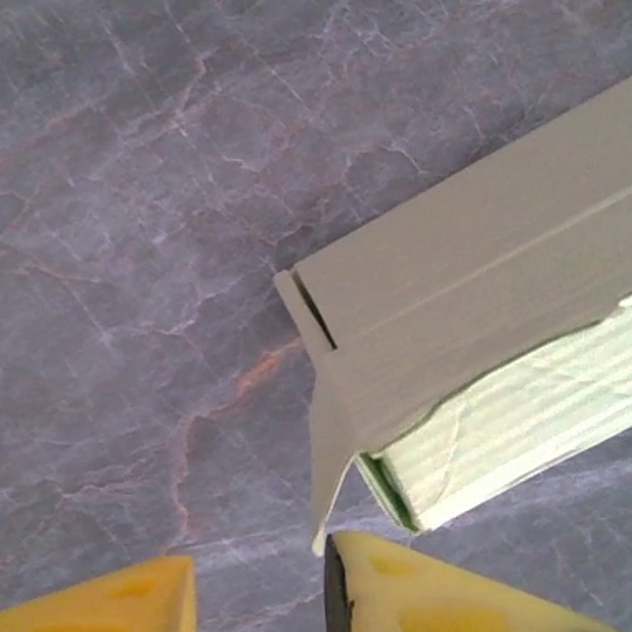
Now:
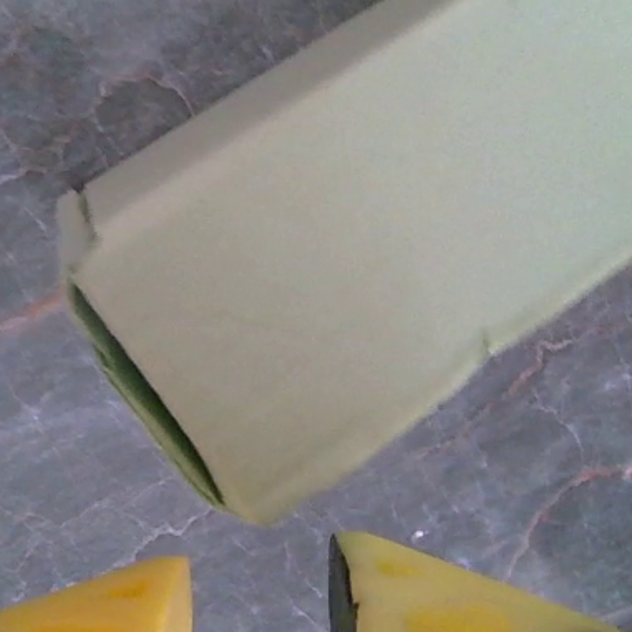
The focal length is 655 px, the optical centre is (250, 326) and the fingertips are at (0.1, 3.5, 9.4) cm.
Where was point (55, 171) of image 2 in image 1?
[320, 224]
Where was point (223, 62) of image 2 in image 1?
[434, 126]
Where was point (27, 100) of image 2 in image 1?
[298, 178]
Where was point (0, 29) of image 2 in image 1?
[278, 134]
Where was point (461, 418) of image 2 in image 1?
out of view
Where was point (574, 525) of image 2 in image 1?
out of view
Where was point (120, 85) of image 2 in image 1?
[360, 156]
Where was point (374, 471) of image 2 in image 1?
out of view
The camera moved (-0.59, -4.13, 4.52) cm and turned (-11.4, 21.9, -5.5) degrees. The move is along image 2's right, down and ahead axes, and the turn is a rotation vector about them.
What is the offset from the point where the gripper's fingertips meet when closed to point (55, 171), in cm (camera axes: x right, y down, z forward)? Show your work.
Match in image 1: (320, 224)
Lens distortion: small
Corrected for the turn = (320, 224) rotated by (11.4, -21.9, 5.5) degrees = (78, 73)
Parallax in y = 73 - 171 = -98 px
Pixels from centre = 73 - 326 = -253 px
Depth = (focal length * move down - pixels from centre * move ahead) / parallax = (655 * (-4.13) - (-253) * 4.52) / (-98) = (-2705.15 - (-1143.56)) / (-98) = -1561.59 / (-98) = 15.9 cm
Right of the camera = (x - centre x) * depth / focal length = (55 - 250) * 15.9 / 655 = -4.7 cm
Down from the camera = (y - centre y) * depth / focal length = (171 - 326) * 15.9 / 655 = -3.8 cm
From the fingertips = (right, down, depth) - fingertips = (-4.7, -3.8, 15.9) - (0.1, 3.5, 9.4) = (-4.8, -7.3, 6.5) cm
Between the fingers? no
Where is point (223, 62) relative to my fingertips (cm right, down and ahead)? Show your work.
Match in image 1: (434, 126)
Lens distortion: small
Corrected for the turn = (434, 126) rotated by (11.4, -21.9, 5.5) degrees = (208, -10)
Parallax in y = -10 - 62 = -72 px
Pixels from centre = -10 - 326 = -336 px
Depth = (focal length * move down - pixels from centre * move ahead) / parallax = (655 * (-4.13) - (-336) * 4.52) / (-72) = (-2705.15 - (-1518.72)) / (-72) = -1186.43 / (-72) = 16.5 cm
Right of the camera = (x - centre x) * depth / focal length = (223 - 250) * 16.5 / 655 = -0.7 cm
Down from the camera = (y - centre y) * depth / focal length = (62 - 326) * 16.5 / 655 = -6.7 cm
From the fingertips = (right, down, depth) - fingertips = (-0.7, -6.7, 16.5) - (0.1, 3.5, 9.4) = (-0.8, -10.2, 7.1) cm
Between the fingers? no
